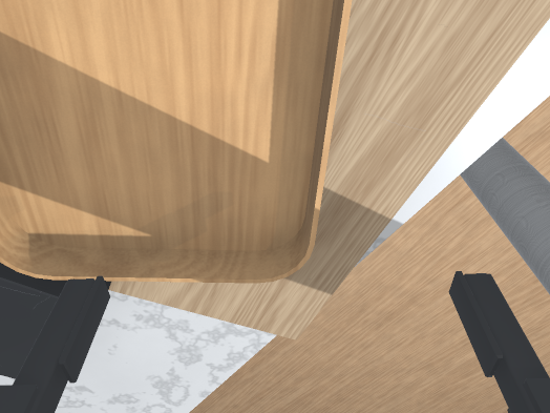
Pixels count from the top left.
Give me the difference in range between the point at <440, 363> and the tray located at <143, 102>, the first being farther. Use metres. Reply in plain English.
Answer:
Seen from the camera, the point at <440, 363> lies further off than the tray located at <143, 102> by about 1.689 m.
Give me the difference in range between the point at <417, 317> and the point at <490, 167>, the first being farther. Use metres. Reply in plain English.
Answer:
Seen from the camera, the point at <417, 317> lies further off than the point at <490, 167> by about 1.071 m.
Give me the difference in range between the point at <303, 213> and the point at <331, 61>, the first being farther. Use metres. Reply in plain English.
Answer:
Seen from the camera, the point at <303, 213> lies further off than the point at <331, 61> by about 0.068 m.
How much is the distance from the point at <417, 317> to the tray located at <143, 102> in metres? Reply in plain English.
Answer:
The segment joining the point at <417, 317> and the tray located at <143, 102> has a length of 1.700 m.
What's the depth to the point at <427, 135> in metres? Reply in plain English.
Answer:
In this image, the depth of the point at <427, 135> is roughly 0.221 m.
